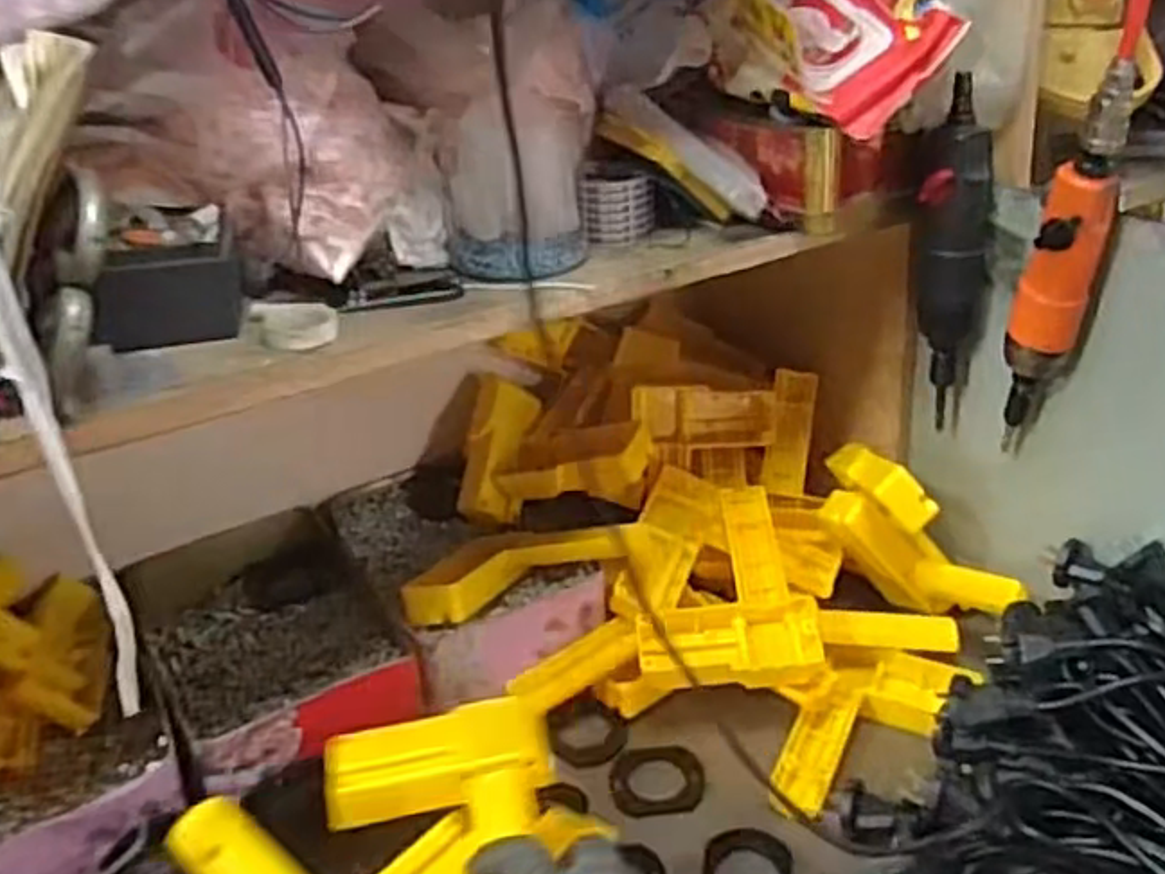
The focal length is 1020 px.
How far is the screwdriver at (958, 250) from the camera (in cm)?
68.2
